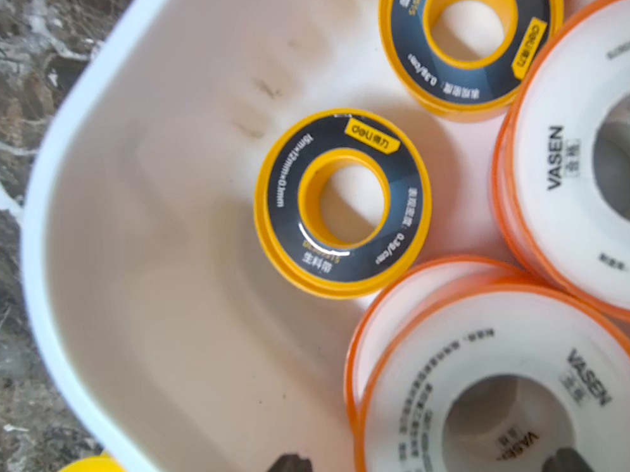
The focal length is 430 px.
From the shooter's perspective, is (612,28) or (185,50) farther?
(185,50)

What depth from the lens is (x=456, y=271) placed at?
11.8cm

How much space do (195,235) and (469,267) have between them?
82mm

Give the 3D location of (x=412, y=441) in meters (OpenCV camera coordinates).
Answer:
(0.023, 0.045, 0.099)

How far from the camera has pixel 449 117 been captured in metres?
0.133

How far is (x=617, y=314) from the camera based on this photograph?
83mm

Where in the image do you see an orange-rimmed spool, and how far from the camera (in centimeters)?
(596, 445), 8.6 centimeters

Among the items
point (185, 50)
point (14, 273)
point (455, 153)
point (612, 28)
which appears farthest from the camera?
point (14, 273)

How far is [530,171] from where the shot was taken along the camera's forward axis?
0.294 ft

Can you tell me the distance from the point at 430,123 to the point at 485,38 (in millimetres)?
33

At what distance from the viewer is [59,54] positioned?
191mm

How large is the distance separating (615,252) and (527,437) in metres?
0.054

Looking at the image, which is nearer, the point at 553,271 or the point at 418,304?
the point at 553,271

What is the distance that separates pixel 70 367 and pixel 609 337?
11.9cm

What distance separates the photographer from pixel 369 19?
0.143 meters

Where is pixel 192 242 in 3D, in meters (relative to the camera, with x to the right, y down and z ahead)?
(-0.034, 0.001, 0.140)

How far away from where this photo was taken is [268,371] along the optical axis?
0.146 metres

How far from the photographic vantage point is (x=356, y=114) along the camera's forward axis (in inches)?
5.19
